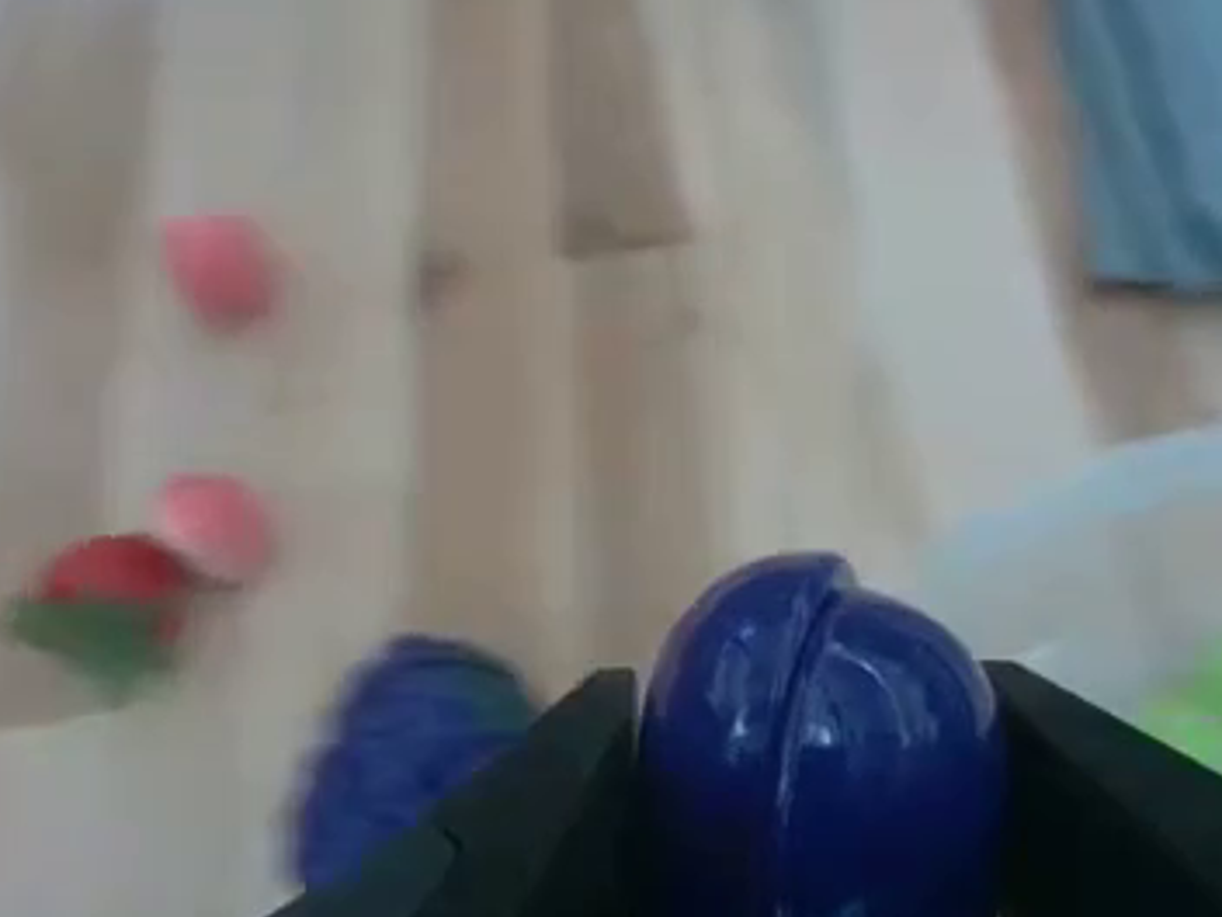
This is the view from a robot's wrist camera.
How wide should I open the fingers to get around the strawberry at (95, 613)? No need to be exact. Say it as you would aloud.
Four centimetres.
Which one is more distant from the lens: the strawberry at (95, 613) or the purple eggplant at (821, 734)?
The strawberry.
